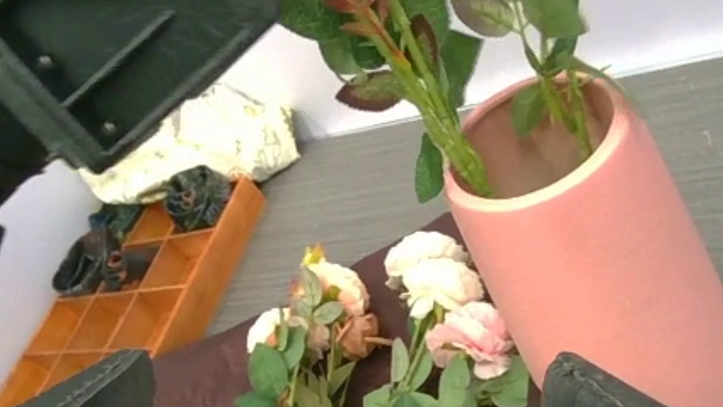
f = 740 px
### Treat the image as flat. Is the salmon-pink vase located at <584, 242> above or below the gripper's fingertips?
In the image, the salmon-pink vase located at <584, 242> is above the gripper's fingertips.

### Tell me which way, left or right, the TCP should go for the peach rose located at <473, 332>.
With the gripper as reference, the peach rose located at <473, 332> sits to the right.

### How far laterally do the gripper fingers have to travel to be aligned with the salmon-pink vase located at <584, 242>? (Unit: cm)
To be in line with the salmon-pink vase located at <584, 242>, the fingertips should slide 9.7cm to the right.

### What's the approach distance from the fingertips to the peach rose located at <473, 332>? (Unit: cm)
Moving straight along its axis, the tool tip reaches the level of the peach rose located at <473, 332> after 24.6cm.

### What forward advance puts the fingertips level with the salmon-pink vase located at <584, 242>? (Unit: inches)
For the fingertips to be even with the salmon-pink vase located at <584, 242>, the arm must advance 4.8in.

